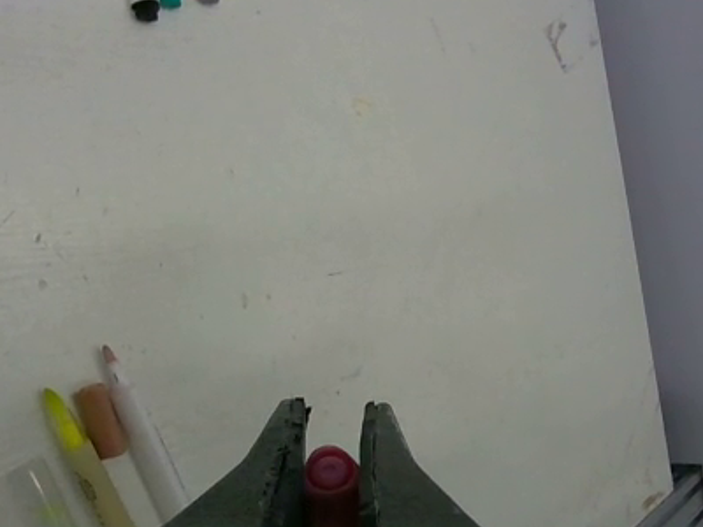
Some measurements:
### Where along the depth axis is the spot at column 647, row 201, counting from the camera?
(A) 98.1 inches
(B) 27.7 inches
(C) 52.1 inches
(B) 27.7 inches

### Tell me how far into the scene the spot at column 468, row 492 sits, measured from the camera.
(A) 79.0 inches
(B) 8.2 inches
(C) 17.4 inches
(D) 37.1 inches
(C) 17.4 inches

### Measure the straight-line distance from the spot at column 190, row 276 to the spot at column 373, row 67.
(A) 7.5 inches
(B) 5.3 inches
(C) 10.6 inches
(A) 7.5 inches

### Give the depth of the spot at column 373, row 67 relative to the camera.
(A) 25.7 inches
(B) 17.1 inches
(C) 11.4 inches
(B) 17.1 inches

